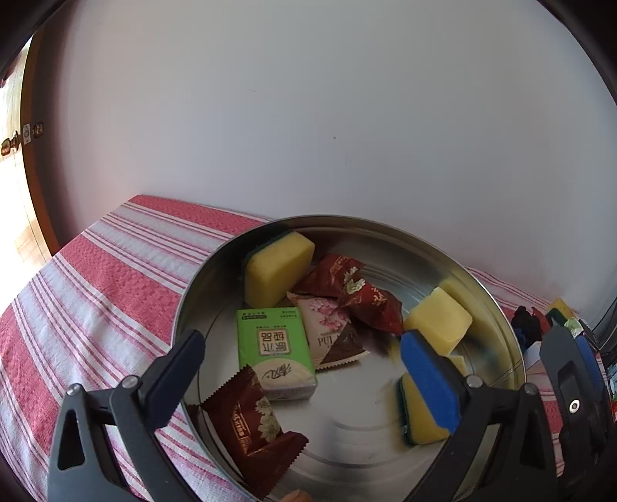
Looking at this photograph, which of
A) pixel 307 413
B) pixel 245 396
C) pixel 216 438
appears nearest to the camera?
pixel 216 438

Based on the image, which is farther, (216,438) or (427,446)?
(427,446)

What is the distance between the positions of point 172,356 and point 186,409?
33 mm

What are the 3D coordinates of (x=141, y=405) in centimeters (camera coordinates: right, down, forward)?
(-5.2, 4.6, 5.3)

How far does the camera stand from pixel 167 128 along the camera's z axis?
29.4 centimetres

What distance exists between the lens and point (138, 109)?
0.274 m

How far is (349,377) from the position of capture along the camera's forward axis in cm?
17.2

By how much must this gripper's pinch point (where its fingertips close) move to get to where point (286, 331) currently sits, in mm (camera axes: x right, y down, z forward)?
(-11, 14, 34)

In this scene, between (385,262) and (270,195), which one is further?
(270,195)

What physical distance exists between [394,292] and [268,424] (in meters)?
0.194

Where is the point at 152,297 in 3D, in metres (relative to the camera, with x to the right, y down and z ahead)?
(-0.150, 0.034, 0.202)

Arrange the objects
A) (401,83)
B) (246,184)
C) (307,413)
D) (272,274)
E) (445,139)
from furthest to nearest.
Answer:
1. (246,184)
2. (445,139)
3. (401,83)
4. (272,274)
5. (307,413)

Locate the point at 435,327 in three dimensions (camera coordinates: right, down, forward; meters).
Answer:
(0.118, 0.056, 0.180)

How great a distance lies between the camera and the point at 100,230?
0.271m

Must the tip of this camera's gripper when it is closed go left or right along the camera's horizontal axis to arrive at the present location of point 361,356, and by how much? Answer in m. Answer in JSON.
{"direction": "right", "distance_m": 0.052}

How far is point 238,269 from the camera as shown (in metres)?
0.201

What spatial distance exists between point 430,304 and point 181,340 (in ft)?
0.689

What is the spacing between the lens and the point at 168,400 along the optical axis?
6.6 cm

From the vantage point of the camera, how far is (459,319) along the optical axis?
190 millimetres

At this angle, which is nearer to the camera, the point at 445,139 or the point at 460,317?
the point at 460,317

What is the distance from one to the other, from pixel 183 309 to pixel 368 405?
0.489ft

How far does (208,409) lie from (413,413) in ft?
0.453

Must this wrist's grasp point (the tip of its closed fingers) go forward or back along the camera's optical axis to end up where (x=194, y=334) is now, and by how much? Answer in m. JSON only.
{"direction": "back", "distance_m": 0.036}

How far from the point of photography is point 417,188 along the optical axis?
0.936 feet

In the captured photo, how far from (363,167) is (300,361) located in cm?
25.2

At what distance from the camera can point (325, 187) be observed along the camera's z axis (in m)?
0.316

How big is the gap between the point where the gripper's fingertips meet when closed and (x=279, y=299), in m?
0.080
